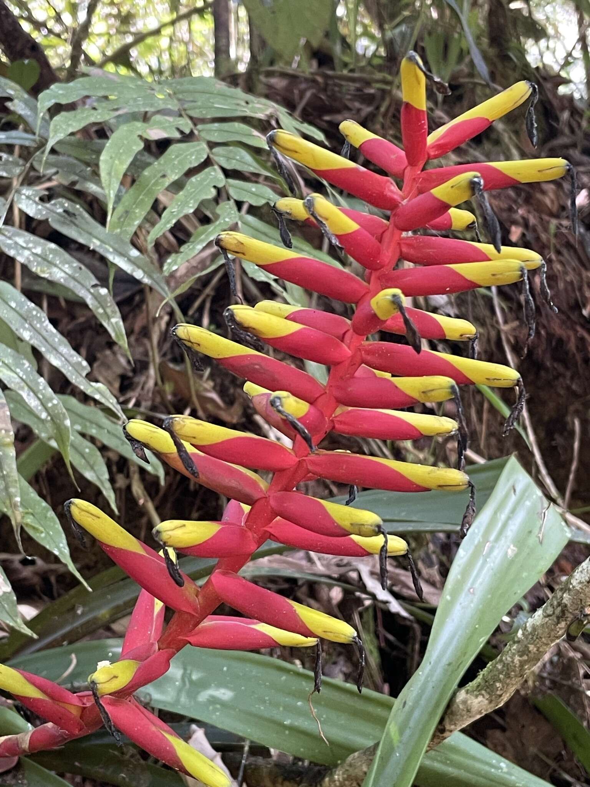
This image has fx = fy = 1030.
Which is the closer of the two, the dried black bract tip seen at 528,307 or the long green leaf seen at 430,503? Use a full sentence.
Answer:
The dried black bract tip seen at 528,307 and the long green leaf seen at 430,503 differ in depth, and the closer of them is the dried black bract tip.
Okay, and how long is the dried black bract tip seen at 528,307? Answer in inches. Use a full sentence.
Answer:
Tip to tip, the dried black bract tip seen at 528,307 measures about 1.6 inches.
